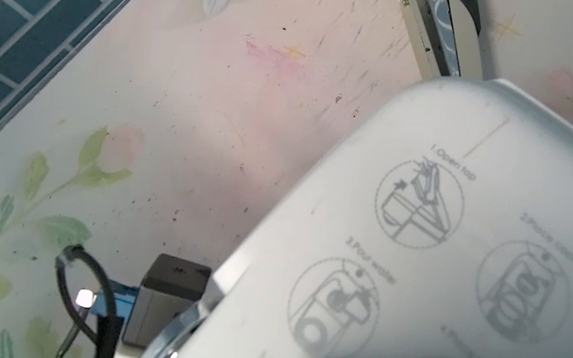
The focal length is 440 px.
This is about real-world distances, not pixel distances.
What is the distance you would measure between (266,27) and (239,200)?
16.5 centimetres

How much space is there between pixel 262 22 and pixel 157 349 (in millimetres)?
379

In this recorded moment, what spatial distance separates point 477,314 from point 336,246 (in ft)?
0.122

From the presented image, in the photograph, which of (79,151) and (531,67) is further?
(79,151)

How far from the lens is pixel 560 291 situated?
0.313ft

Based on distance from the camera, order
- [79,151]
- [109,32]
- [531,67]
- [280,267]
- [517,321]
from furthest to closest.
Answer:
[109,32] → [79,151] → [531,67] → [280,267] → [517,321]

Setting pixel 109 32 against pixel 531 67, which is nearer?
pixel 531 67

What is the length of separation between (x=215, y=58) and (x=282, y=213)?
360 mm

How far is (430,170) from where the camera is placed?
0.112 meters

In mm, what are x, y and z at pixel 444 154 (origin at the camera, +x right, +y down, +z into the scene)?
(43, -6, 113)

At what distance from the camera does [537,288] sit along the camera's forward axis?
9.7 cm

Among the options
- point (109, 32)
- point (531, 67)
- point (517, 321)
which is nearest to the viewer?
point (517, 321)

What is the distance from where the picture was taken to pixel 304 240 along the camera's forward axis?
0.116m

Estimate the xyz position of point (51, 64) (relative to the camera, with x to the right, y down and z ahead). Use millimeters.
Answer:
(-248, -119, 553)

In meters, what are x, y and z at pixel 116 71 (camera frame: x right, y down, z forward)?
(-0.161, -0.100, 0.484)

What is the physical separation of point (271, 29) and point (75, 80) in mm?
200

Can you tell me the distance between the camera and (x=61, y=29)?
0.537m

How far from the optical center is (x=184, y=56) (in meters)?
0.466

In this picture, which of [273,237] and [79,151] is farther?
[79,151]

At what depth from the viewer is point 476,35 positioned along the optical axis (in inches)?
13.90

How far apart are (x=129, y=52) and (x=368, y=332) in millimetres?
446

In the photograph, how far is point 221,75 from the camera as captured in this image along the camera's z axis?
0.446 metres

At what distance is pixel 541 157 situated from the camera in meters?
0.106
